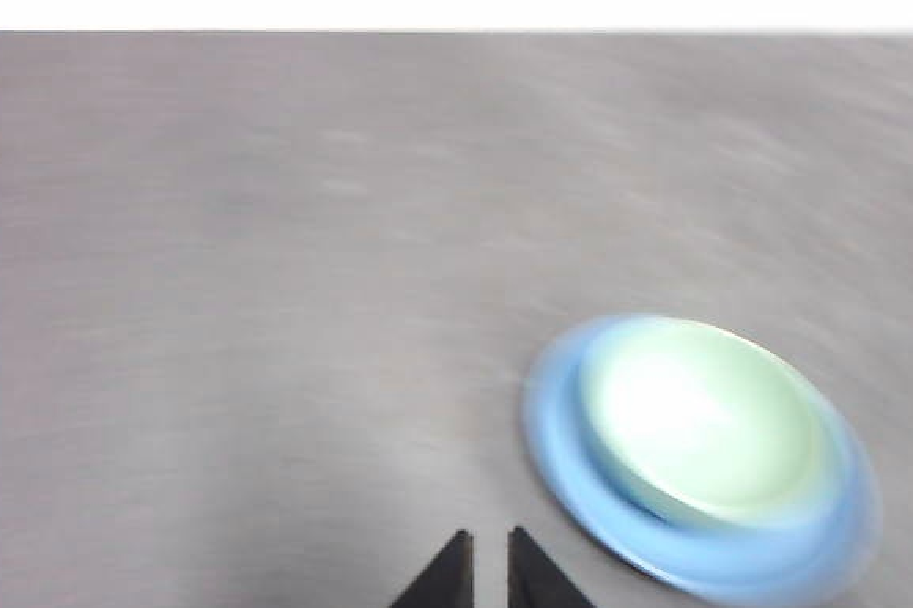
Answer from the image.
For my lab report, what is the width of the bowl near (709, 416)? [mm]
147mm
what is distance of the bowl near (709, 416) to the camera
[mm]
449mm
